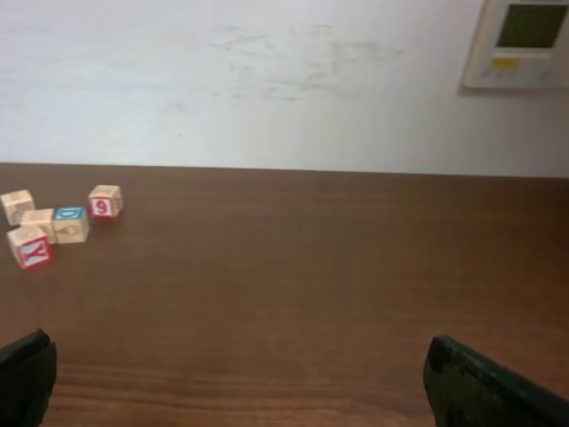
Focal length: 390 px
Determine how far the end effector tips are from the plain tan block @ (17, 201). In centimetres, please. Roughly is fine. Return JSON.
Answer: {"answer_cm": 44}
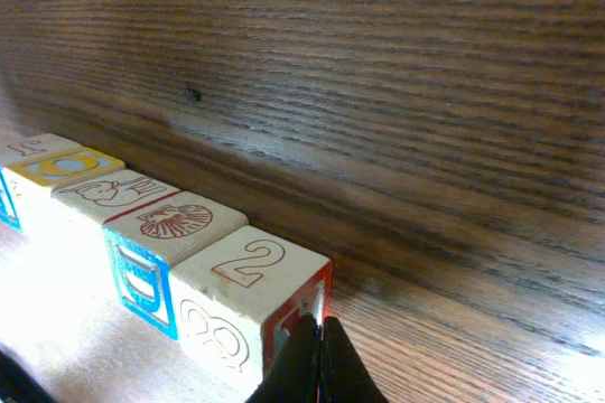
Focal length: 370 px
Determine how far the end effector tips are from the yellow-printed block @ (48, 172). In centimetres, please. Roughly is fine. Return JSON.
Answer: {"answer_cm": 11}
